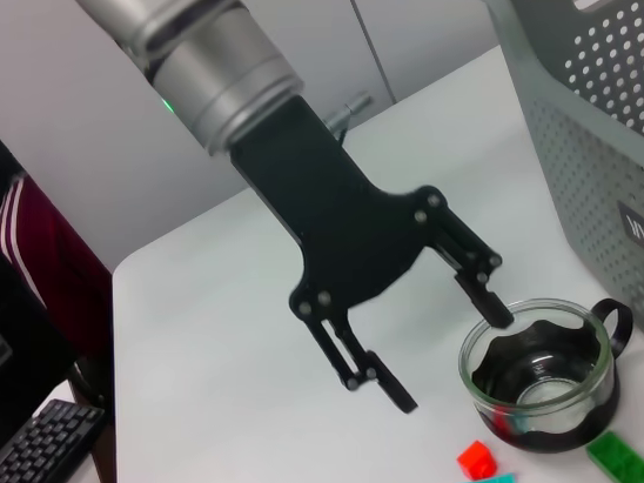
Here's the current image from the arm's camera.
the depth at the point at (12, 133)? Measure in millimetres.
Answer: The point at (12, 133) lies at roughly 739 mm from the camera.
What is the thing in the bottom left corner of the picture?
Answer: A black keyboard.
Let me know the depth of the keyboard located at (20, 464). Measure in millimetres.
Answer: In camera coordinates, the keyboard located at (20, 464) has a depth of 844 mm.
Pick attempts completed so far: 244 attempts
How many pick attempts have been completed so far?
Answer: So far, 244 pick attempts have been completed.
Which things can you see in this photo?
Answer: I can see a robot gripper, a glass cup with a dark handle, a grey perforated basket, a keyboard, and small red, green and teal pieces on a white table.
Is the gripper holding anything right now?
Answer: No, its fingers are open and empty.
